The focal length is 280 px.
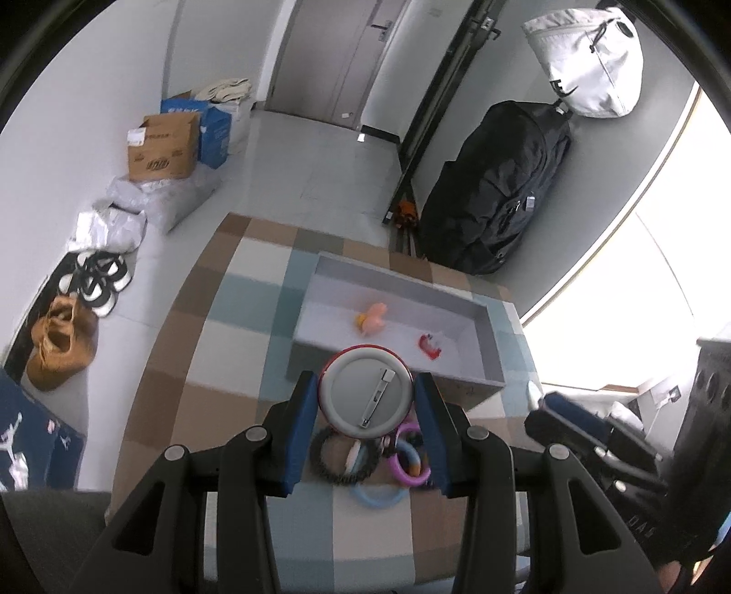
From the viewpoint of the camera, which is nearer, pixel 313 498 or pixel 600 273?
pixel 313 498

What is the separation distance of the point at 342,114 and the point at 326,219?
5.095 feet

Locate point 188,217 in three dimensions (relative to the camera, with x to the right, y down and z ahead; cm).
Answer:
(-66.4, -35.5, 87.1)

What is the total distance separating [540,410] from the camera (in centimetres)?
12.6

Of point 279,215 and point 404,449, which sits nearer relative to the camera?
point 404,449

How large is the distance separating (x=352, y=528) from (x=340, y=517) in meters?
0.013

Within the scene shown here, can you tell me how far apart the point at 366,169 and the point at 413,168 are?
0.690 m

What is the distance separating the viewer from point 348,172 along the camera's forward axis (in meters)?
1.485

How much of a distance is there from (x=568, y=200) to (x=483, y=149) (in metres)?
0.205

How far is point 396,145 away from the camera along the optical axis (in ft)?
7.115

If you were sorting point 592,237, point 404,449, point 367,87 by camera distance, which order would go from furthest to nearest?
point 367,87 → point 592,237 → point 404,449

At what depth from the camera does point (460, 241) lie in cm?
56.5

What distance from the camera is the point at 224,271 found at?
0.271 metres

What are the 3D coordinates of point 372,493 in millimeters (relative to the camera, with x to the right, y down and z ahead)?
(6, 142, 188)

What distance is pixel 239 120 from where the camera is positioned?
3.526ft

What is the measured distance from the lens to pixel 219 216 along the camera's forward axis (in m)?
0.928

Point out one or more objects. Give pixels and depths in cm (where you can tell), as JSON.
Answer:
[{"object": "purple ring", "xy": [409, 453]}, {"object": "light blue ring", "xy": [379, 496]}, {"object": "black ring", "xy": [338, 457]}, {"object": "black bag", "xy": [498, 183], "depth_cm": 44.4}, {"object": "checked cloth", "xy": [238, 320], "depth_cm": 24.4}, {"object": "round pin badge", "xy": [366, 391], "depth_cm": 11.6}]

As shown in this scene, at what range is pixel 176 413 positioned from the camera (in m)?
0.172
